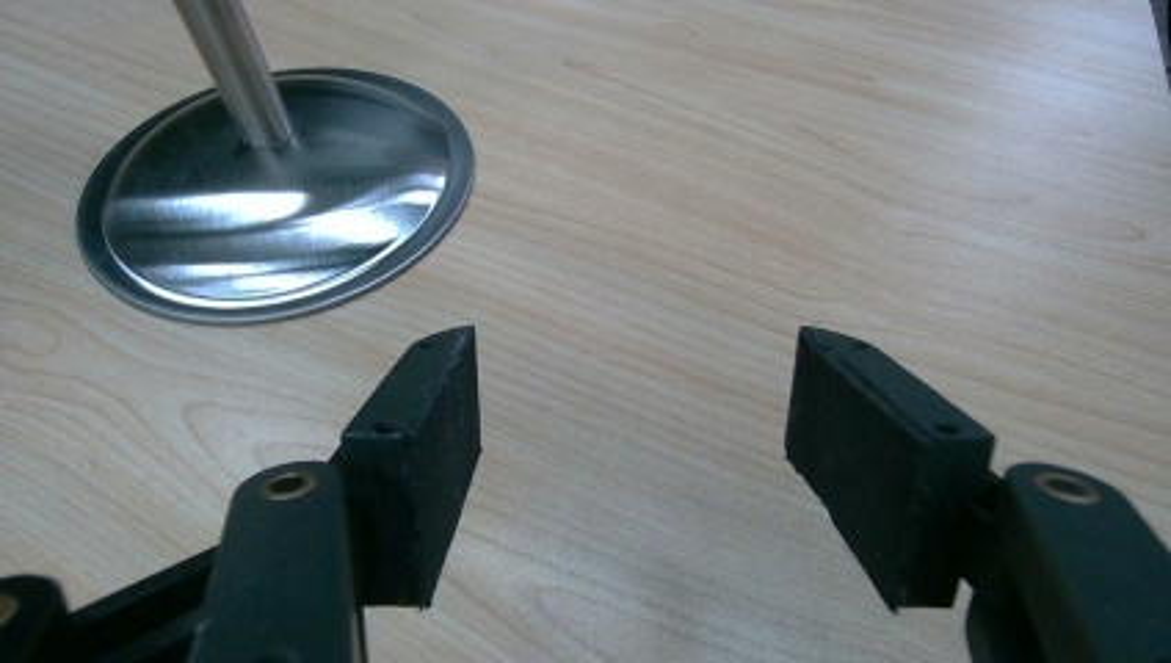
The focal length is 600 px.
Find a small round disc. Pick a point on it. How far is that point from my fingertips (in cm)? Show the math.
Where the fingertips would meet: pixel (631, 377), depth ≈ 11.2 cm
Small round disc: pixel (233, 233), depth ≈ 21.1 cm
Forward = object depth − fingertip depth = 21.1 − 11.2 = 9.9 cm
Right of the fingertips ≈ -13.3 cm
Down from the fingertips ≈ -4.4 cm
Total distance = √(forward² + right² + down²) = √(9.9² + (-13.3)² + (-4.4)²) = 17.2 cm
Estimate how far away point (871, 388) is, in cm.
8.2
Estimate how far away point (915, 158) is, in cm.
25.8
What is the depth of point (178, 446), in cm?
17.1
